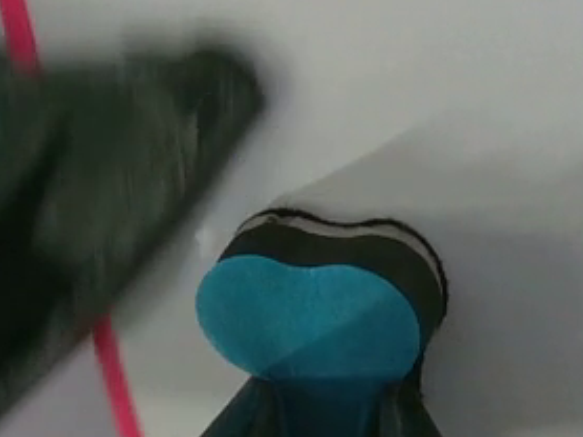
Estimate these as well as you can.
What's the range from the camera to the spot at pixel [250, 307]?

5.0 in.

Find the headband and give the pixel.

Not visible.

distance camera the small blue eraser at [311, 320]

4.9 in.

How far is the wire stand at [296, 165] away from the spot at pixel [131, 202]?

Not found.

